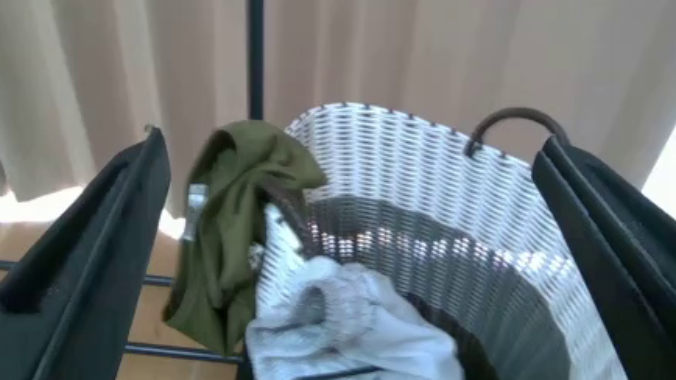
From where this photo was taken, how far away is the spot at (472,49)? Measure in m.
Roughly 0.863 meters.

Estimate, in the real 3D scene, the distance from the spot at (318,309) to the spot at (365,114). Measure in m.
Roughly 0.338 meters.

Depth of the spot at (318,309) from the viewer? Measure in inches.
Roughly 12.8 inches.

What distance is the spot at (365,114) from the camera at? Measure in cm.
Roughly 61.6 centimeters.

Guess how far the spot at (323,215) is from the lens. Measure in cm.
Roughly 71.3 centimeters.

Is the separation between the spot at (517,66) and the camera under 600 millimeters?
No.

